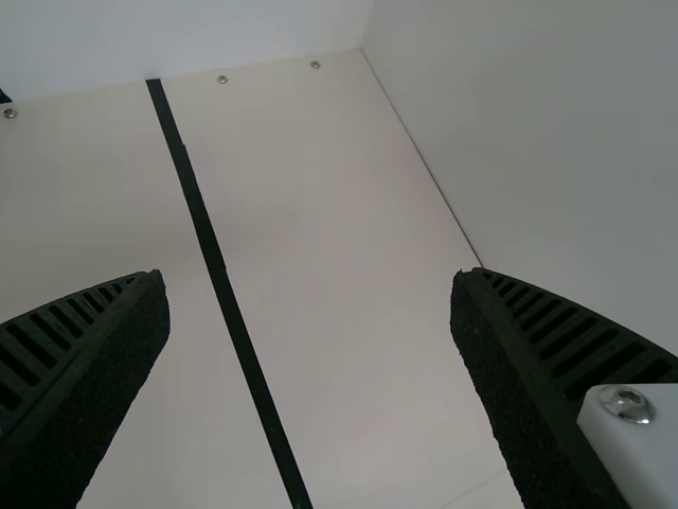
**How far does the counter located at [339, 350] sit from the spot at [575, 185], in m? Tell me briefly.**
As the crow flies, the spot at [575, 185] to the counter located at [339, 350] is 0.288 meters.

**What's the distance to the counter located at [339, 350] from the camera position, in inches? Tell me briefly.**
The counter located at [339, 350] appears at a camera distance of 18.0 inches.

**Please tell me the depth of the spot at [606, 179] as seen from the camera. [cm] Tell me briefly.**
The camera is separated from the spot at [606, 179] by 35.9 centimeters.

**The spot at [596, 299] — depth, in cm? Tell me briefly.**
The distance from the camera to the spot at [596, 299] is 40.0 centimeters.

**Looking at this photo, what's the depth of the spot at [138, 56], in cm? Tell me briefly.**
The depth of the spot at [138, 56] is 51.8 centimeters.

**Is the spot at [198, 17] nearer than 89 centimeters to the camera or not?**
Yes

